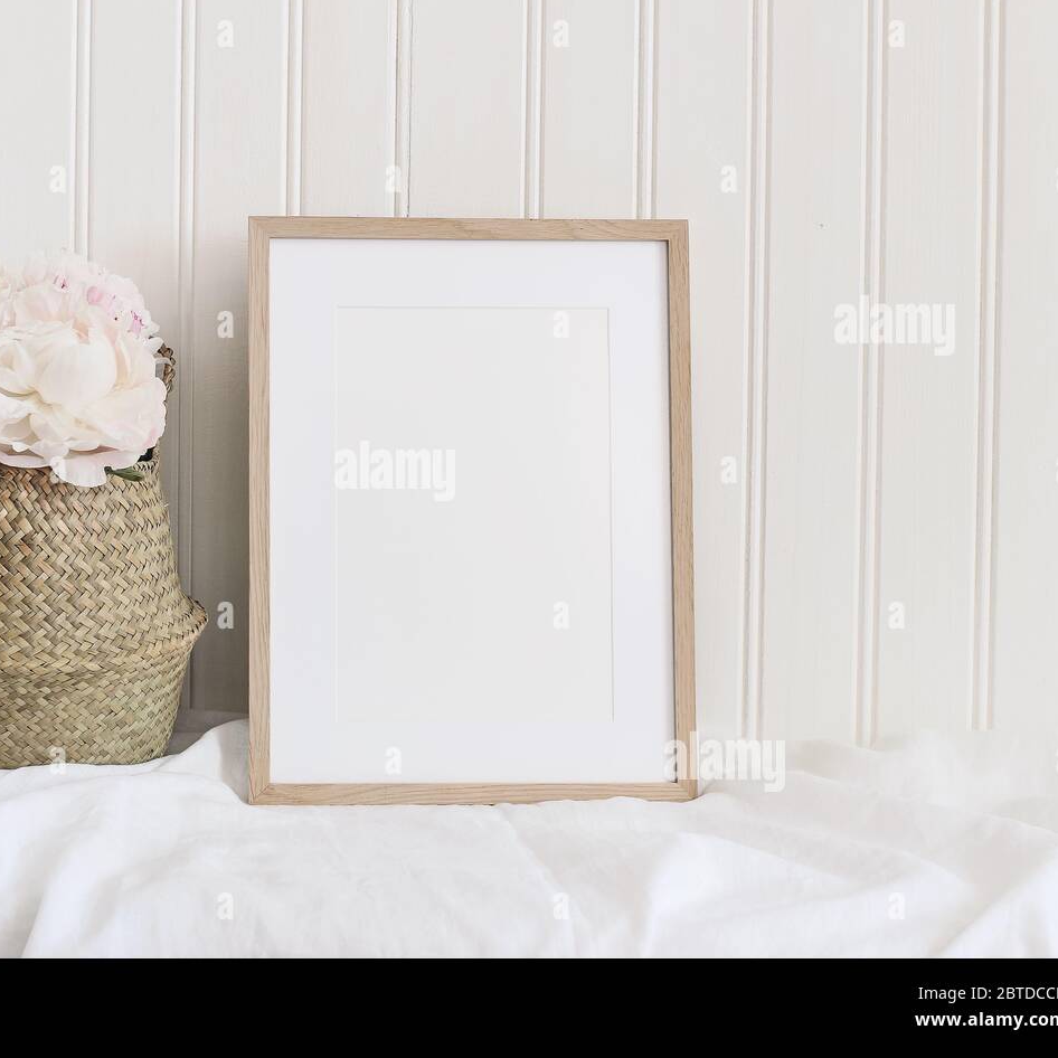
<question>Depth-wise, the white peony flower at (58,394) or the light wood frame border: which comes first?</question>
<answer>the white peony flower</answer>
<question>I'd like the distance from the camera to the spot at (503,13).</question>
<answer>roughly 41.3 in</answer>
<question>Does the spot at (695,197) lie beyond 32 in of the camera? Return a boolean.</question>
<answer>true</answer>
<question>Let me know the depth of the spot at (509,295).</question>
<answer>roughly 38.8 in</answer>
